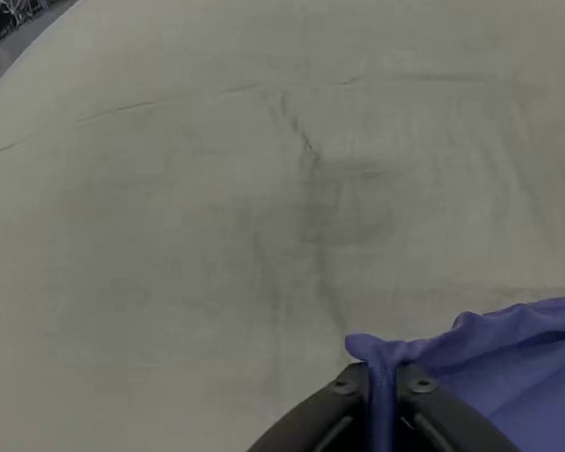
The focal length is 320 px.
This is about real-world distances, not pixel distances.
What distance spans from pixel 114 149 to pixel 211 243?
162 mm

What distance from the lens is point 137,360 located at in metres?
0.185

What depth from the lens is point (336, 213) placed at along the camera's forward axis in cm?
19.7

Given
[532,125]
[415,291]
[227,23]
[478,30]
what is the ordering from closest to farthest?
[415,291], [532,125], [478,30], [227,23]

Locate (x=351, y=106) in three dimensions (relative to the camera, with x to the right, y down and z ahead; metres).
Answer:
(0.052, -0.097, 0.241)

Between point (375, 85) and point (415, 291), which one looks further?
point (375, 85)

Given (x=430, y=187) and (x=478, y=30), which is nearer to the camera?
(x=430, y=187)

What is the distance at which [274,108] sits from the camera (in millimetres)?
256

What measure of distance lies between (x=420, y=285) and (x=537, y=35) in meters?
0.383

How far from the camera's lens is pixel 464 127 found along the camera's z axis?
0.209 meters

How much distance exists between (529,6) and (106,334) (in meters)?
0.652

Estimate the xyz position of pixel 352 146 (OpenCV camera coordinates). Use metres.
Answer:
(0.049, -0.058, 0.221)

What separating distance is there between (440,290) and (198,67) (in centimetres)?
32.0

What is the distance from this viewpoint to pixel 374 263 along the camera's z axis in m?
0.177

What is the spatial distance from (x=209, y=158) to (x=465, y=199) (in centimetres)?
19.0

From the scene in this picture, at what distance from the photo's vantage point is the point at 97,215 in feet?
0.805

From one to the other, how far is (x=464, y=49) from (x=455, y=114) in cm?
11.4

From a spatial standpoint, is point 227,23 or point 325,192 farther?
point 227,23

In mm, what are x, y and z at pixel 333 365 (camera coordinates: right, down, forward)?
(24, 75, 159)

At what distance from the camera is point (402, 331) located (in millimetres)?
157

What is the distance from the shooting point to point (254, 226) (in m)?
0.206

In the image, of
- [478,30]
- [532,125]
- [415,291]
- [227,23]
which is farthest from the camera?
[227,23]

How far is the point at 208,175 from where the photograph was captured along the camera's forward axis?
0.771 feet
